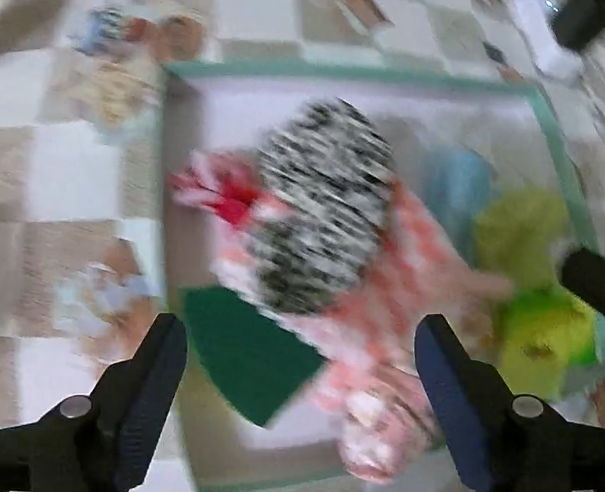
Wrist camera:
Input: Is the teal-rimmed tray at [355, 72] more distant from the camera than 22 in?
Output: No
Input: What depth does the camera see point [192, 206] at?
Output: About 23.6 cm
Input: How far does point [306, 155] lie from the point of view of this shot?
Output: About 18.6 cm
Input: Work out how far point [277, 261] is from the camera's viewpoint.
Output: About 16.8 cm
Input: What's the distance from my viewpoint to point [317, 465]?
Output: About 21.3 cm
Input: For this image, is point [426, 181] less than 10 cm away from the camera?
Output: No
